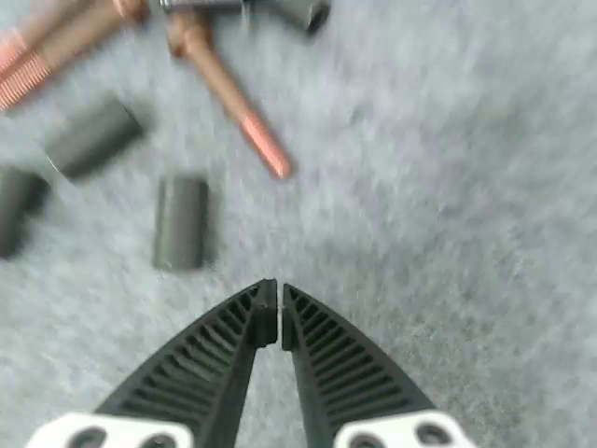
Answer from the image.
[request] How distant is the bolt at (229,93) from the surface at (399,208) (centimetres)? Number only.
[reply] 8.1
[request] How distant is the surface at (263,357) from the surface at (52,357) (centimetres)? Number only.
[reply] 8.0
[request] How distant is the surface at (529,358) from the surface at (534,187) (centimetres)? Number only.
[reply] 6.6
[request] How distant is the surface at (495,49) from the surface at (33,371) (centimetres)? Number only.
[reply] 22.4
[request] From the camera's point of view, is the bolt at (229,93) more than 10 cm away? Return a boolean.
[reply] True
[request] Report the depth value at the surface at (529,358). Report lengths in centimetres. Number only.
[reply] 15.5
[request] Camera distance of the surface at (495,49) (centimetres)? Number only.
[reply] 17.8
